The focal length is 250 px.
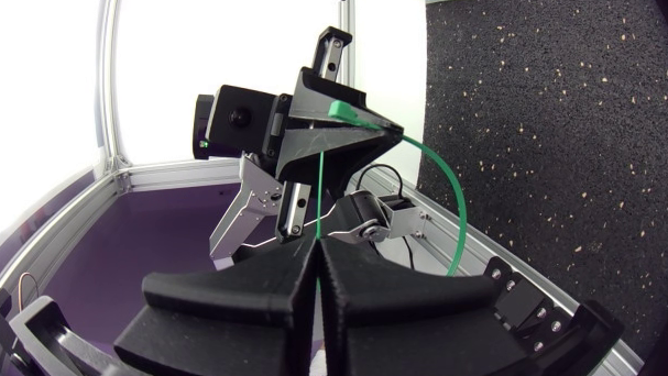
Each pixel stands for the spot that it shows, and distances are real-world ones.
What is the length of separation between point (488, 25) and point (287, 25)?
0.576m

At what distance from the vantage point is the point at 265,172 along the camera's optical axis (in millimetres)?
253

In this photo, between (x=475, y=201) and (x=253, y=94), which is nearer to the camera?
(x=253, y=94)

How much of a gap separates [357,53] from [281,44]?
0.227 metres

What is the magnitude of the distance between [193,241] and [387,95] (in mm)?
1824

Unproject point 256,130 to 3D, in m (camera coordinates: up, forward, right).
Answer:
(0.042, 0.174, -0.056)

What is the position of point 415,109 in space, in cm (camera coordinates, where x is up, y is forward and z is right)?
(15.5, 46.5, 16.4)

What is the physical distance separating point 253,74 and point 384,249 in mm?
613

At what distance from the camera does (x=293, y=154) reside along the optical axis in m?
0.140

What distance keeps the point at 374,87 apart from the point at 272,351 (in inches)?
25.56

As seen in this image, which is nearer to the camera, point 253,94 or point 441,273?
point 253,94

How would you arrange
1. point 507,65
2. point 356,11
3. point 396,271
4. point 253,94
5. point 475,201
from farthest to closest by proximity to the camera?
point 356,11 > point 475,201 > point 507,65 > point 253,94 > point 396,271

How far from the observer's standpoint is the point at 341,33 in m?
0.159

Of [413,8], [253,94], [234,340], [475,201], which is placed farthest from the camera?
[413,8]

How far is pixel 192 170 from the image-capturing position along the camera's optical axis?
653mm

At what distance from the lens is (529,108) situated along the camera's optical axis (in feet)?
0.728

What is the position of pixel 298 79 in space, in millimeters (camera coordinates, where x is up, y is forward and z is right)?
(67, 144, -21)

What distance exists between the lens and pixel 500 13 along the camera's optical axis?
21.4cm

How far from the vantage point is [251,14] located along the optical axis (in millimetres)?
569

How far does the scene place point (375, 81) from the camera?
598 millimetres

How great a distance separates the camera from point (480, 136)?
311mm

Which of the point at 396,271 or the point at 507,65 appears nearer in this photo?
the point at 396,271
